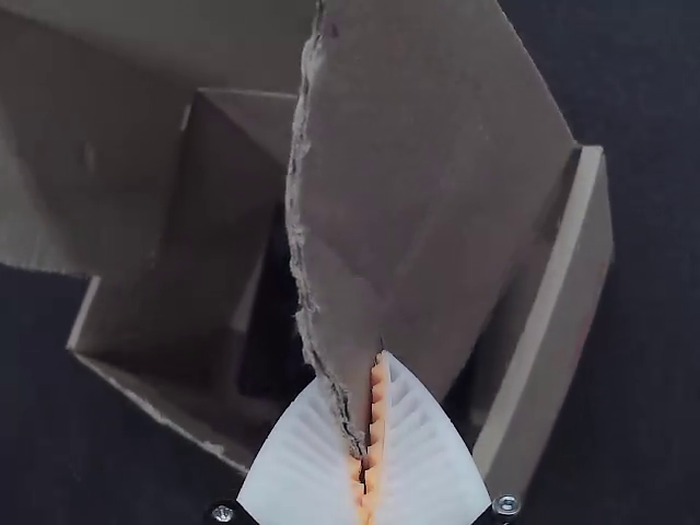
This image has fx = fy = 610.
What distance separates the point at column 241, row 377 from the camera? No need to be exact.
0.26m
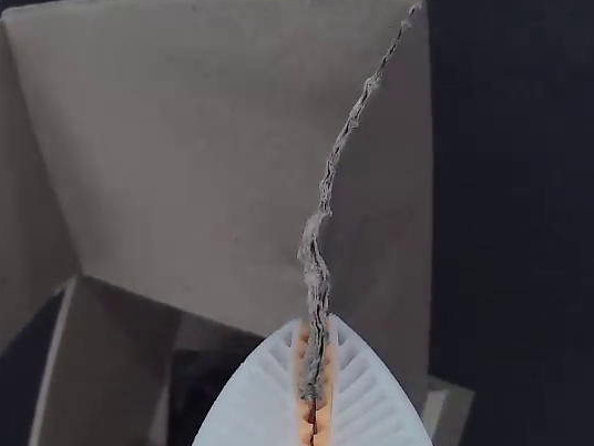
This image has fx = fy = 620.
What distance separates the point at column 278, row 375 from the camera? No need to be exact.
0.12m
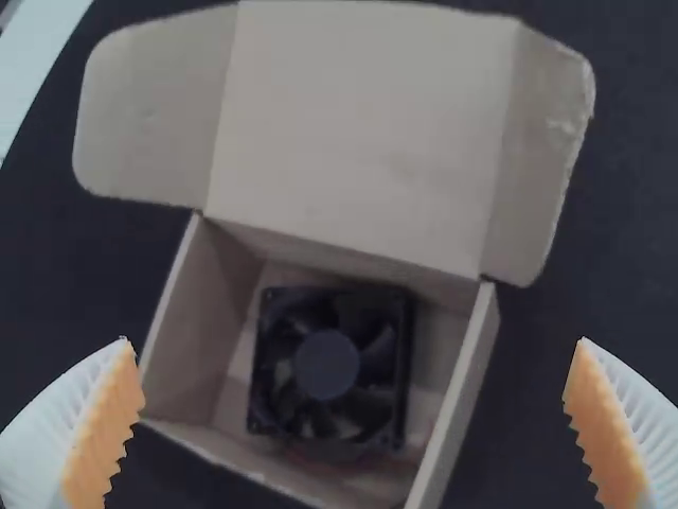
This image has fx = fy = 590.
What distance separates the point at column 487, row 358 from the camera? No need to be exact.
0.34m
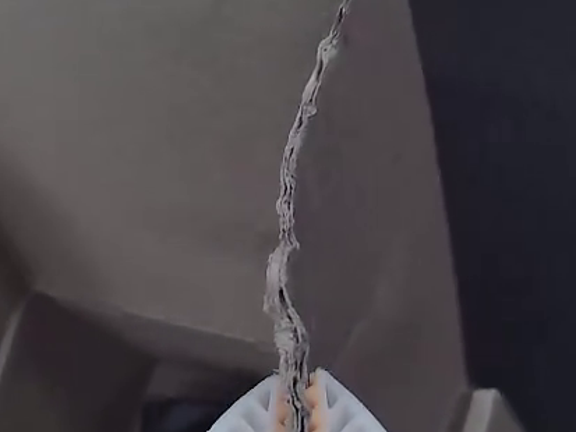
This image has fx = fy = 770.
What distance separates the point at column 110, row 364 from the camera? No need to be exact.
0.31m
